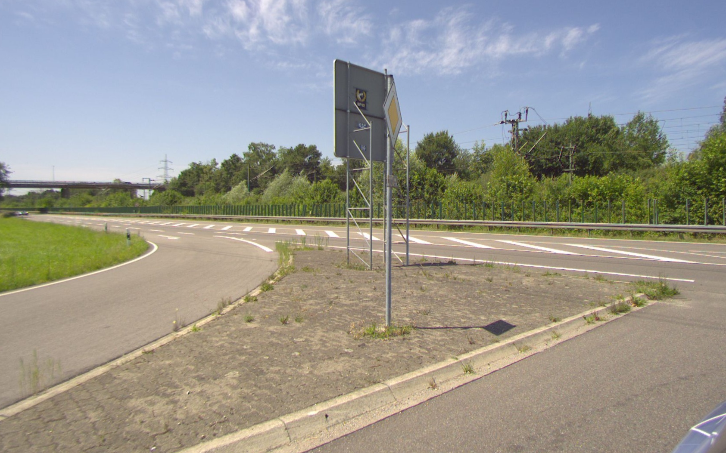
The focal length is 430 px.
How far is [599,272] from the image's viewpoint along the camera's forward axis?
10103mm

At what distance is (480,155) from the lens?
69.5 m

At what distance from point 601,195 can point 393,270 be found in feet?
65.6

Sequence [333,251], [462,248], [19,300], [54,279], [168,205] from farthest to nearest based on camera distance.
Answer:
1. [168,205]
2. [462,248]
3. [333,251]
4. [54,279]
5. [19,300]

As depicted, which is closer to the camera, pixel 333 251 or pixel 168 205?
pixel 333 251

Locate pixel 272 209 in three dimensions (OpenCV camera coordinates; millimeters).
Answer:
(-10382, -1866, 49132)

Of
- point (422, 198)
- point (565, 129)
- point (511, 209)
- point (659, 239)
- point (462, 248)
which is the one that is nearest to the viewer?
point (462, 248)

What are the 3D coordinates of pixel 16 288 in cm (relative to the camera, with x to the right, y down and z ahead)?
(-762, 132, 941)

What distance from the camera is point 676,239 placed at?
19534mm

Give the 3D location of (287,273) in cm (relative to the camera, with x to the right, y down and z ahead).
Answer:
(-174, 104, 989)

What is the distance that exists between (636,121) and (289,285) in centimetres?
6597

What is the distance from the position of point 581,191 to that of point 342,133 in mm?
19914

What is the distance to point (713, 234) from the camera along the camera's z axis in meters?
21.0

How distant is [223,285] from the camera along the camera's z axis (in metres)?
8.88

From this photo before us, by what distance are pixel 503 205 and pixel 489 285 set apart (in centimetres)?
2187

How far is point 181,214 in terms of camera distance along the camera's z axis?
60.4m

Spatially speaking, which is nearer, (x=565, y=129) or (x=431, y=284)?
(x=431, y=284)

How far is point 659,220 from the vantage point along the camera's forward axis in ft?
69.1

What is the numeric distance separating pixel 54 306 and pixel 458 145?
6582cm

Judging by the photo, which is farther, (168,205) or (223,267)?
(168,205)

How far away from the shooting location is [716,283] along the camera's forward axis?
9.62 m

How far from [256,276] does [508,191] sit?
75.6 ft

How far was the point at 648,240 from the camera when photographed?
64.6 ft
